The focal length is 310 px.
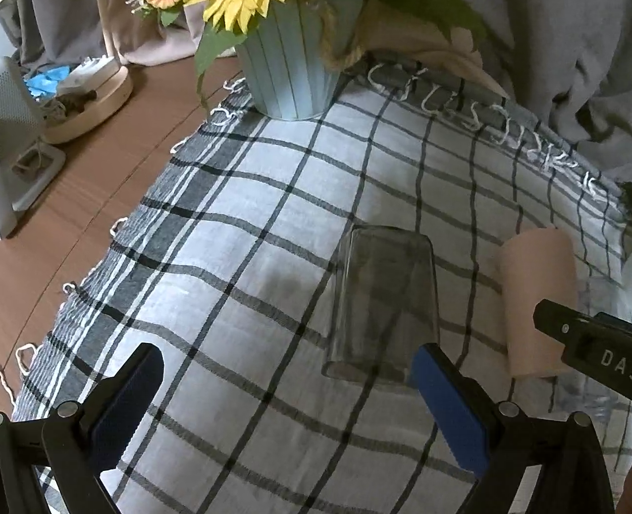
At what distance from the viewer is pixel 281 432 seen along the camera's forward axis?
17.5 cm

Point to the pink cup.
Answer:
(536, 299)

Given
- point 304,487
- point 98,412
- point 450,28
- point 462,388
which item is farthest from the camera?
point 450,28

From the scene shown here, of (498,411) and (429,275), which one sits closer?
(498,411)

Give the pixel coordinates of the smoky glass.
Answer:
[383,303]

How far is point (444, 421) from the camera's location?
0.265ft

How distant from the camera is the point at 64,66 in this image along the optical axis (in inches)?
15.71

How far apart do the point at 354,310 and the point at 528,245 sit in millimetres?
154

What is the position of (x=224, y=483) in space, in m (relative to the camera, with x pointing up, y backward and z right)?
(-0.149, -0.153, -0.057)

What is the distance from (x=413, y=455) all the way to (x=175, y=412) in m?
0.167

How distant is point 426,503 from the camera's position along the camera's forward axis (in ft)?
0.499

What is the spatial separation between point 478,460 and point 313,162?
0.273m

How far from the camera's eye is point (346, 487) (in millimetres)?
159

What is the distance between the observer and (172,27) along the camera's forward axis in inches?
15.36

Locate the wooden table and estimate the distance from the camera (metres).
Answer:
[43,259], 0.219 metres

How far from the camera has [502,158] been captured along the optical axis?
0.319 meters

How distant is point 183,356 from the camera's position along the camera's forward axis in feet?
0.629

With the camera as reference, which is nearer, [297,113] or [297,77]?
[297,77]

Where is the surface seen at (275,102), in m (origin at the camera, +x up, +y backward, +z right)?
(0.166, -0.296, -0.040)

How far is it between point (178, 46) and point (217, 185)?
1.159 ft
